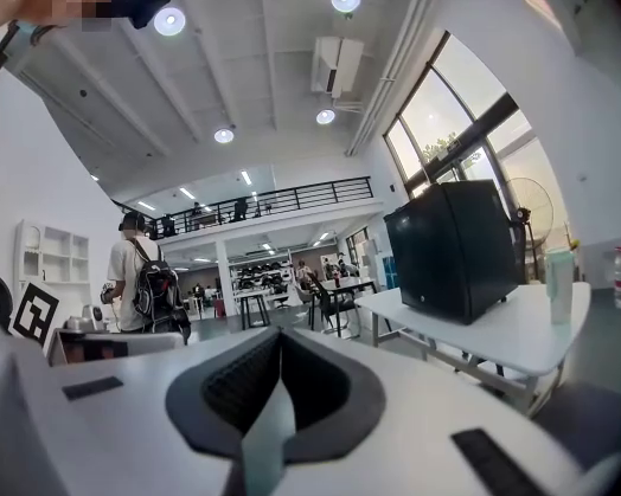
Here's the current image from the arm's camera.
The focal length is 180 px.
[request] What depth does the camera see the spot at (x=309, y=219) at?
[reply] About 5614 mm.
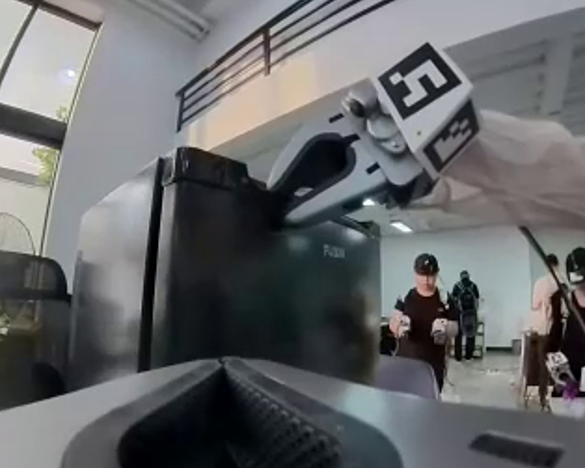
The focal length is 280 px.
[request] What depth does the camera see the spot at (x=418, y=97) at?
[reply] About 206 mm.
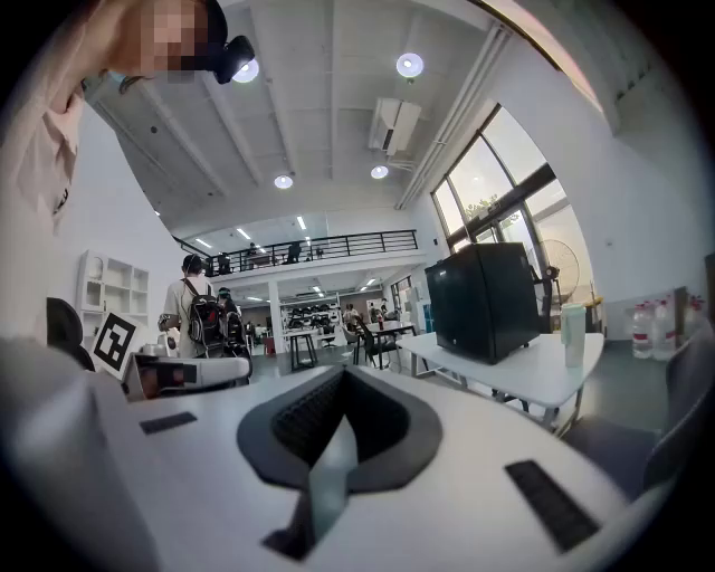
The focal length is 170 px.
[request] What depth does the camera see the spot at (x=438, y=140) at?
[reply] About 3257 mm.
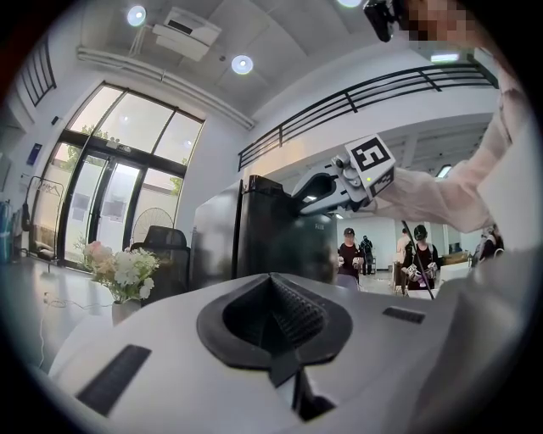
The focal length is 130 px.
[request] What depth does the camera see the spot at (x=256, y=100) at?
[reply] About 3433 mm.
